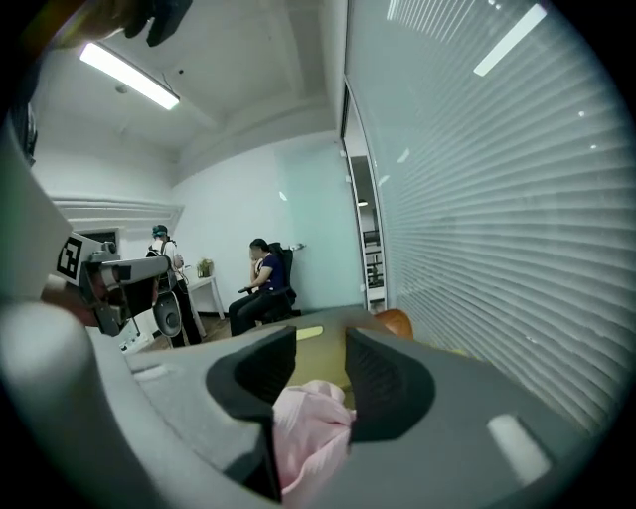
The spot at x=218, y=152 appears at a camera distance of 1.99 m.
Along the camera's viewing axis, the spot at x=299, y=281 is 2.08 m out.
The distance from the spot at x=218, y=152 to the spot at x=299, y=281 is 2.59 m.
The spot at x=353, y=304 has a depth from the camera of 2.05 m.
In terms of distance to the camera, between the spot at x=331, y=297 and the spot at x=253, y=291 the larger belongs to the spot at x=331, y=297.
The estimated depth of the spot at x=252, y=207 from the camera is 2.00 m.
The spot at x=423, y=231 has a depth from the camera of 0.51 m.
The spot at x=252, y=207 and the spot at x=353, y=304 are 2.00 m apart.
